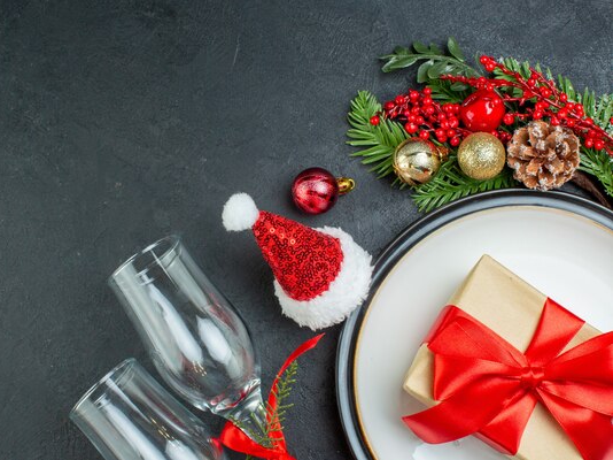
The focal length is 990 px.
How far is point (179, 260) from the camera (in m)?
0.622
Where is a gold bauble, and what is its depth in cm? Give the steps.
Location: (417, 160)
Opposite edges: (394, 170), (444, 148)
Apparent span = √((444 - 394)² + (170 - 148)²) = 55 px
Physical span ≈ 3.8 cm
Depth = focal length · physical span / apparent span = 990 · 3.8 / 55 = 68.4 cm
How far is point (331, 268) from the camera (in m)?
0.649
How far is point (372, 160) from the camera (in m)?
0.720
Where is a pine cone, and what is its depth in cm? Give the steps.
Location: (543, 155)
Opposite edges: (507, 155), (577, 154)
Apparent span = √((577 - 507)² + (155 - 154)²) = 70 px
Physical span ≈ 4.8 cm
Depth = focal length · physical span / apparent span = 990 · 4.8 / 70 = 67.9 cm
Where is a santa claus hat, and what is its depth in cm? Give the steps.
Location: (305, 263)
Opposite edges: (229, 199), (356, 306)
Apparent span = √((356 - 229)² + (306 - 199)²) = 166 px
Physical span ≈ 10.9 cm
Depth = focal length · physical span / apparent span = 990 · 10.9 / 166 = 65.0 cm
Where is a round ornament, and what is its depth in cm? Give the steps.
Location: (318, 190)
Opposite edges: (292, 196), (355, 183)
Apparent span = √((355 - 292)² + (196 - 183)²) = 64 px
Physical span ≈ 4.5 cm
Depth = focal length · physical span / apparent span = 990 · 4.5 / 64 = 69.6 cm
